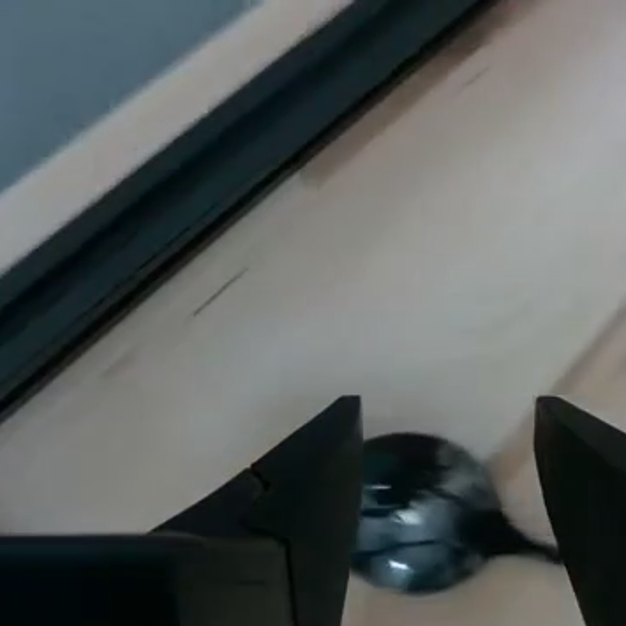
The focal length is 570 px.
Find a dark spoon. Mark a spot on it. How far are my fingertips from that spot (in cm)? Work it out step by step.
Where the fingertips would meet: pixel (450, 423), depth ~ 11.0 cm
Dark spoon: pixel (409, 512), depth ~ 13.0 cm
Forward = object depth - fingertip depth = 13.0 - 11.0 = 2.0 cm
Right of the fingertips ~ -0.7 cm
Down from the fingertips ~ 2.4 cm
Total distance = sqrt(forward**2 + right**2 + down**2) = sqrt(2.0**2 + (-0.7)**2 + 2.4**2) = 3.2 cm
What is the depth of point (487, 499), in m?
0.143
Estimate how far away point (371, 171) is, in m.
0.165
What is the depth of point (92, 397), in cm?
14.2
